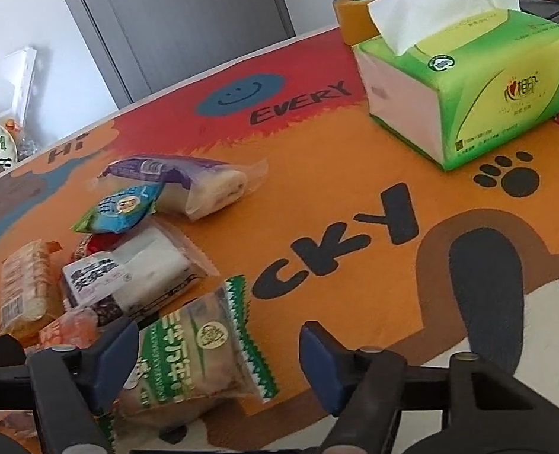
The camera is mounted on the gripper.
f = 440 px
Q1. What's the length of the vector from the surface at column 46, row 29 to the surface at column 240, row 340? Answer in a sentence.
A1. The segment joining the surface at column 46, row 29 and the surface at column 240, row 340 has a length of 1.878m.

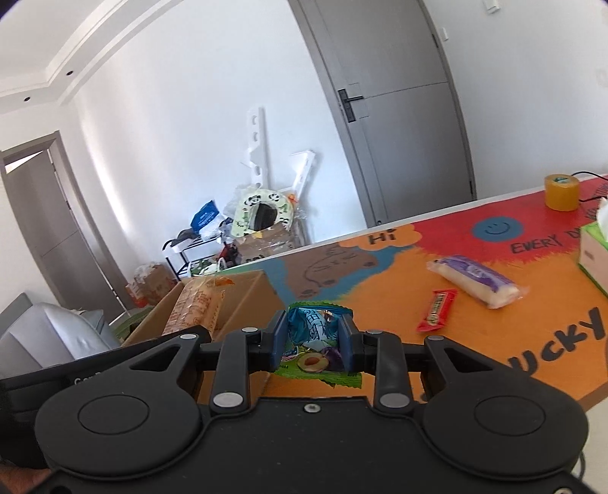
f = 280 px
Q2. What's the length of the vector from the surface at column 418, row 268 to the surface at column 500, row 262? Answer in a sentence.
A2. The segment joining the surface at column 418, row 268 and the surface at column 500, row 262 has a length of 0.127m.

